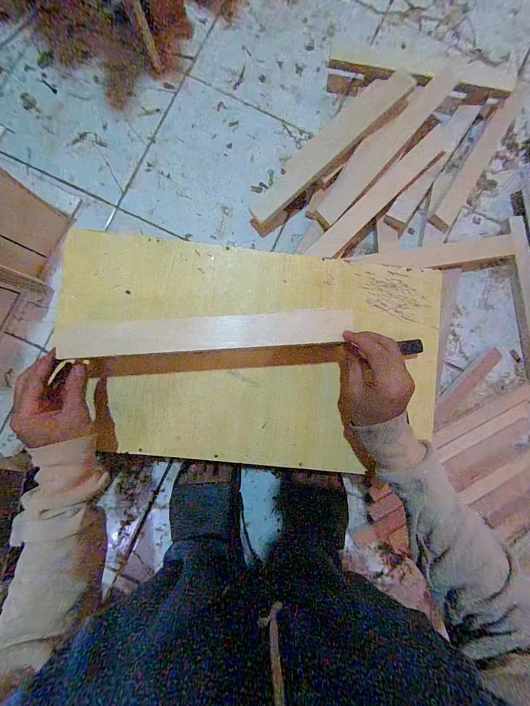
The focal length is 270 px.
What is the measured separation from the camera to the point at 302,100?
0.55m

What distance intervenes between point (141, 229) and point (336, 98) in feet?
1.53

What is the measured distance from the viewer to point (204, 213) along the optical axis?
1.728ft

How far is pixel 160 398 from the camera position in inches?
14.73

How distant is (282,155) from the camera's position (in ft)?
1.76

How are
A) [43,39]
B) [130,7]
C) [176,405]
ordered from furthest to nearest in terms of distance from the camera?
[43,39] → [130,7] → [176,405]

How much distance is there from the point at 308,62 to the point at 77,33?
44.6cm

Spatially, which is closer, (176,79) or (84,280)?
(84,280)

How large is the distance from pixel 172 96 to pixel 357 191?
16.08 inches

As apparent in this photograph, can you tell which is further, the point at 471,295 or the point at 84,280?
the point at 471,295

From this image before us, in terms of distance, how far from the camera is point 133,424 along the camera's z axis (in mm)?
370

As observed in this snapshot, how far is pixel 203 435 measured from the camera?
37.3 centimetres

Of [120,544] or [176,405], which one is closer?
[176,405]

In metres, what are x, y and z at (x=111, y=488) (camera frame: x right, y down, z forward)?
(-0.278, 0.245, 0.492)

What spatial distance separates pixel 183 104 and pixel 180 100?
0.01 metres

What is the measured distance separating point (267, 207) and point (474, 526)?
0.69m

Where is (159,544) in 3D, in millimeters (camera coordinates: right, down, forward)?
(-189, 343, 488)

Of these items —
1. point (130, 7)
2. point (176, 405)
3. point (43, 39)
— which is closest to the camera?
point (176, 405)

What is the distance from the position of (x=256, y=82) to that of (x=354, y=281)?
0.49 meters

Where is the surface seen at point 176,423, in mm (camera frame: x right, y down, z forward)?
(-121, 97, 372)

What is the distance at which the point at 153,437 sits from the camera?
371 millimetres

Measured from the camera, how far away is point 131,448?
1.202 feet

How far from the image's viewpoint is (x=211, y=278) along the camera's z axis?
1.268 feet
